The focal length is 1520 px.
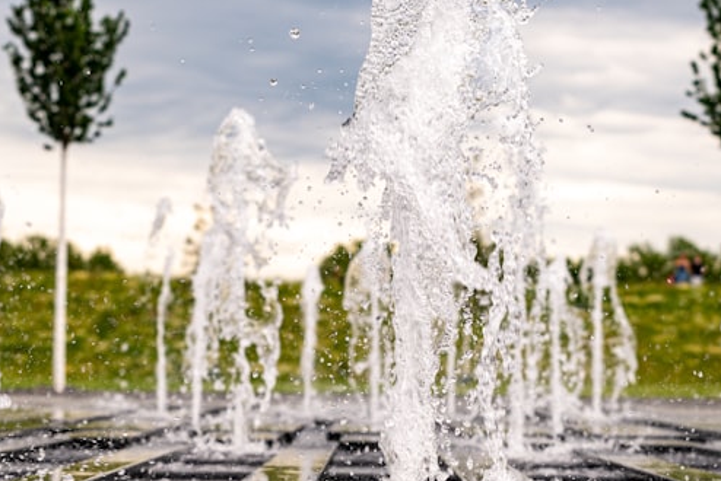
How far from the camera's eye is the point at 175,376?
3103cm

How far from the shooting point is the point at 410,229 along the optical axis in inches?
251

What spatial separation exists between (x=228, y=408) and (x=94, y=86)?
8.68 metres

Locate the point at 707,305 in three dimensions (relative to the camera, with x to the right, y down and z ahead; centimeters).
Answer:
(786, 147, 3440)

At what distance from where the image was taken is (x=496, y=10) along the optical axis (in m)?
6.85

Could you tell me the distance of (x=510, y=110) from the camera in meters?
8.16

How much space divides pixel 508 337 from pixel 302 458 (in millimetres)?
2561

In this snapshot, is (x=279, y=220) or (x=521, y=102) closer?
(x=521, y=102)

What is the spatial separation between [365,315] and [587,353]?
283 inches

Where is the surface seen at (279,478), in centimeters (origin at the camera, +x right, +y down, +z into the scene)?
(-44, 130, 839)

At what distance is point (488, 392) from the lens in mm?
7057

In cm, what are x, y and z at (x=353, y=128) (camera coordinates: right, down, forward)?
(-3, -49, 661)

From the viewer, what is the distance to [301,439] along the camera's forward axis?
12.3 meters

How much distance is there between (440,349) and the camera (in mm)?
6649

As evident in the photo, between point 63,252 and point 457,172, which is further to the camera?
point 63,252

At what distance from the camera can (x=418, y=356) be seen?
20.3 ft

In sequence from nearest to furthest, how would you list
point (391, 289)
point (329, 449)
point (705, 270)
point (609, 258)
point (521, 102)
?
point (391, 289)
point (521, 102)
point (329, 449)
point (609, 258)
point (705, 270)

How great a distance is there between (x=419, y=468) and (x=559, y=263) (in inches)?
566

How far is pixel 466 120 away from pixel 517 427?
5.79 meters

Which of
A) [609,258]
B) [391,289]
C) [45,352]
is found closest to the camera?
[391,289]

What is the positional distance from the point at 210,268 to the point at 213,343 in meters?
1.64

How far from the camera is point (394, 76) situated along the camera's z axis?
6770mm
